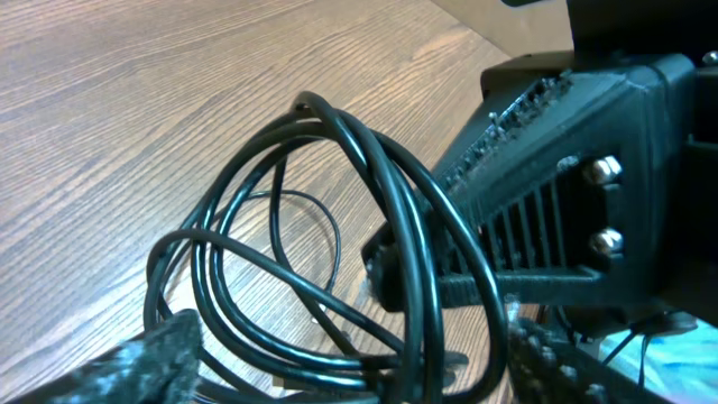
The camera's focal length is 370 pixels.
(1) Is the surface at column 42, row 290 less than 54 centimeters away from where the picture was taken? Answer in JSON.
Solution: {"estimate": true}
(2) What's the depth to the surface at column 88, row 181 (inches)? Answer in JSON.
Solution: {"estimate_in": 13.8}
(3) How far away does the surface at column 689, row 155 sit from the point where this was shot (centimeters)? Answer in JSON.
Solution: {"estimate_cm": 8.9}
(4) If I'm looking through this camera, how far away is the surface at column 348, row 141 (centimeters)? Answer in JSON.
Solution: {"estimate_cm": 10.1}
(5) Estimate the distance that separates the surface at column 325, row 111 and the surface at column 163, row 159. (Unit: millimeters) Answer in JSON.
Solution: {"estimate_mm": 348}
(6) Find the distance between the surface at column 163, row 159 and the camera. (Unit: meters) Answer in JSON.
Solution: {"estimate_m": 0.390}
